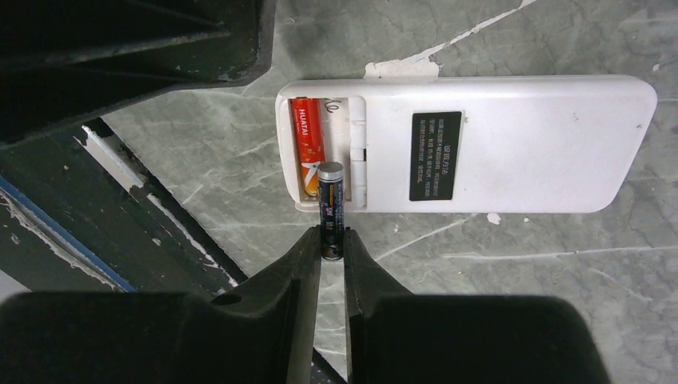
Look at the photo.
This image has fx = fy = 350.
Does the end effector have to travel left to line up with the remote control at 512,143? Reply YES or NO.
NO
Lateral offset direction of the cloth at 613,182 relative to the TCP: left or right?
No cloth in view, so I can't say.
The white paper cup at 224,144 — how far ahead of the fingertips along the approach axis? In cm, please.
I don't see the white paper cup anywhere in the frame.
